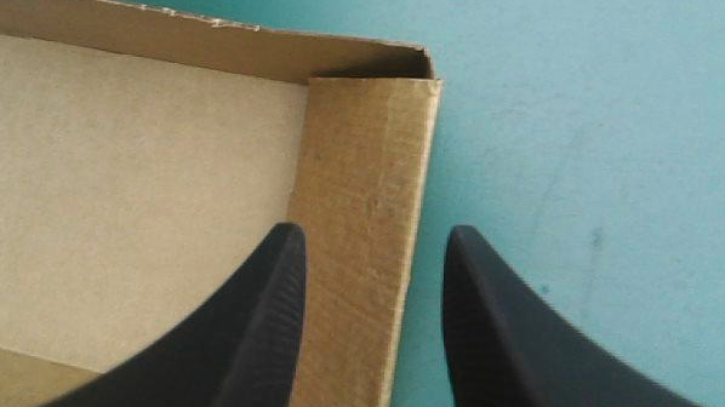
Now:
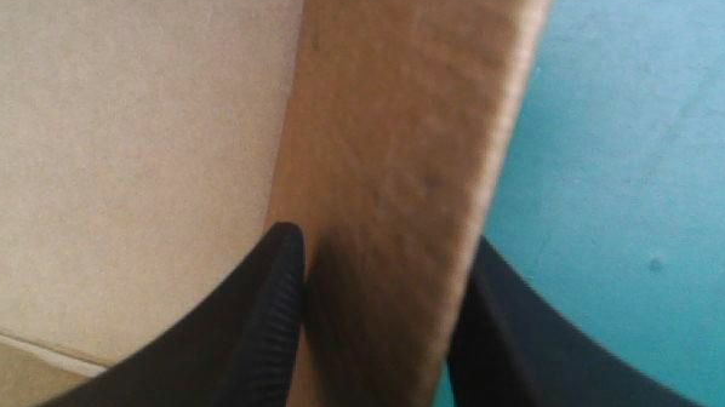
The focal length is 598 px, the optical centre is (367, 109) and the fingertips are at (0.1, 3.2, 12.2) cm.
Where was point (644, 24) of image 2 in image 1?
[515, 153]
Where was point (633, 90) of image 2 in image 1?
[515, 188]
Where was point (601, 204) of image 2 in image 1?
[509, 254]
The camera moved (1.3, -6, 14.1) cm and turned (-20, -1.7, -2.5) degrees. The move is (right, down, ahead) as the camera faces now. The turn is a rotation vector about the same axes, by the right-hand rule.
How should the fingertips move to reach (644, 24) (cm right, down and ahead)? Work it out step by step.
Same point in image 1: (515, 153)
Lens distortion: small
Without the rotation = (515, 153) rotated by (20, 1.7, 2.5) degrees = (542, -53)
Disparity in x = 542 - 644 = -102 px
Pixels from centre = 542 - 367 = 175 px
Depth = (focal length × move right - pixels from centre × move ahead) / disparity = (598 × 1.3 - 175 × 14.1) / (-102) = (777.4 - 2467.5) / (-102) = -1690.1 / (-102) = 16.6 cm
Right of the camera = (x - centre x) × depth / focal length = (644 - 367) × 16.6 / 598 = 7.7 cm
Down from the camera = (y - centre y) × depth / focal length = (24 - 109) × 16.6 / 598 = -2.4 cm
From the fingertips = (right, down, depth) - fingertips = (7.7, -2.4, 16.6) - (0.1, 3.2, 12.2) = (7.6, -5.6, 4.4) cm
Between the fingers? no
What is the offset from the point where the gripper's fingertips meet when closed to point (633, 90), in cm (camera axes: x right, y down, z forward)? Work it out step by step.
Same point in image 1: (515, 188)
Lens distortion: small
Without the rotation = (515, 188) rotated by (20, 1.7, 2.5) degrees = (537, -16)
Disparity in y = -16 - 90 = -106 px
Pixels from centre = -16 - 109 = -125 px
Depth = (focal length × move down - pixels from centre × move ahead) / disparity = (598 × (-6) - (-125) × 14.1) / (-106) = (-3588 - (-1762.5)) / (-106) = -1825.5 / (-106) = 17.2 cm
Right of the camera = (x - centre x) × depth / focal length = (633 - 367) × 17.2 / 598 = 7.7 cm
Down from the camera = (y - centre y) × depth / focal length = (90 - 109) × 17.2 / 598 = -0.5 cm
From the fingertips = (right, down, depth) - fingertips = (7.7, -0.5, 17.2) - (0.1, 3.2, 12.2) = (7.6, -3.7, 5.0) cm
Between the fingers? no
